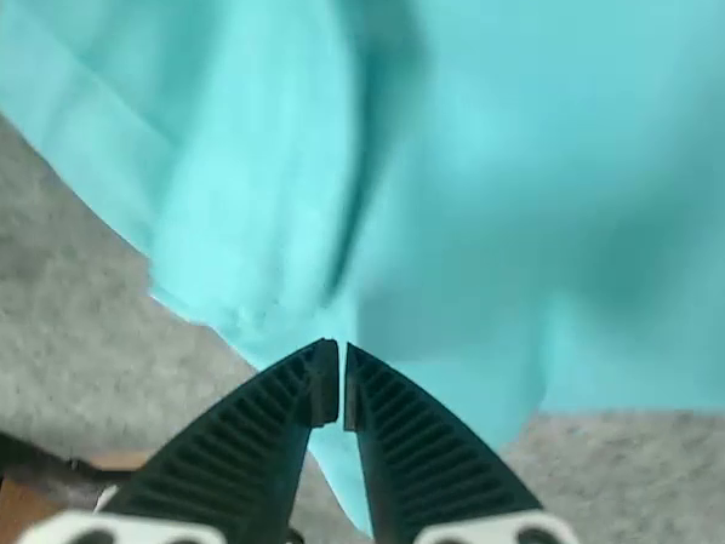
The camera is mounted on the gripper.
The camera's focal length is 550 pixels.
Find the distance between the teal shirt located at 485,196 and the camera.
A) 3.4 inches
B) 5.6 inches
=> B)
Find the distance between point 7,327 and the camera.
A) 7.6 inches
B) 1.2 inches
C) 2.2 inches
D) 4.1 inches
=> A)
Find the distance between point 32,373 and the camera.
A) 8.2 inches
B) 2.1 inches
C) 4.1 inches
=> A)
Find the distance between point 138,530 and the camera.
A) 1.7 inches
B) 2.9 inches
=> B)
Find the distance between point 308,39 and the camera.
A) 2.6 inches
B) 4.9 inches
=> B)
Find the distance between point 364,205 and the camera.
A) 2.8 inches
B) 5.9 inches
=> B)
